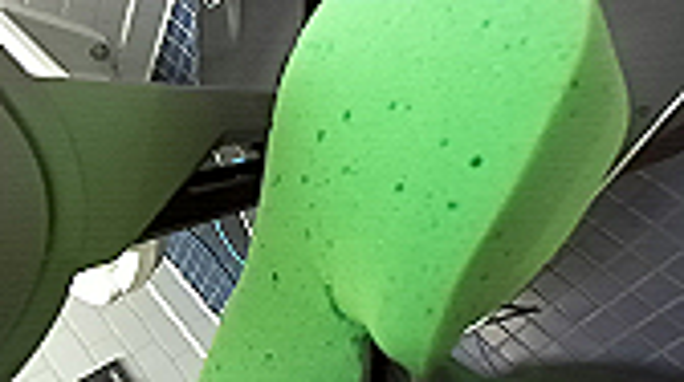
Query: Which is farther from the spot the photo was taken from, the surface at (193,319) or the surface at (665,323)? Reply in plain English.
Result: The surface at (193,319) lies farther out.
Query: distance camera the surface at (168,75)
Answer in cm. Reply in plain English.
Result: Close to 105.7 cm.
Query: Checking: how far is the surface at (140,339) from my camera right now? Answer in cm. Reply in plain English.
Result: 101.5 cm from the camera.
Query: Checking: how far is the surface at (173,46) from my camera right now? Answer in cm. Reply in plain English.
Result: It's 102.5 cm away.
Query: From this vantage point, how far off is the surface at (629,351)? Answer in cm. Reply in plain English.
Result: 58.8 cm.
